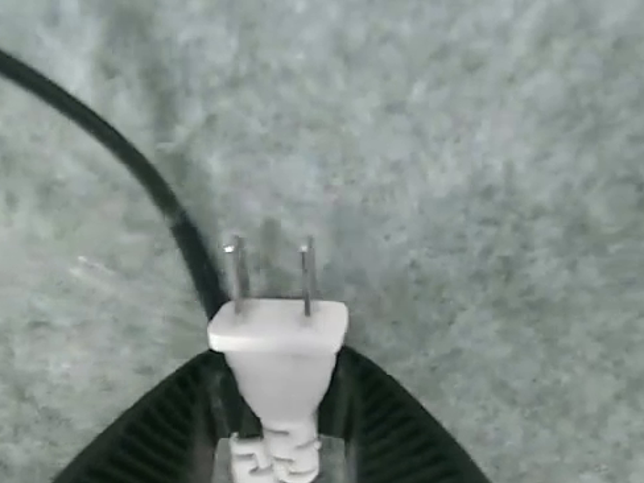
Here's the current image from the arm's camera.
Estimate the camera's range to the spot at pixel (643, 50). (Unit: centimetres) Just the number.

10.8

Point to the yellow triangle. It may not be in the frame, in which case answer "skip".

skip

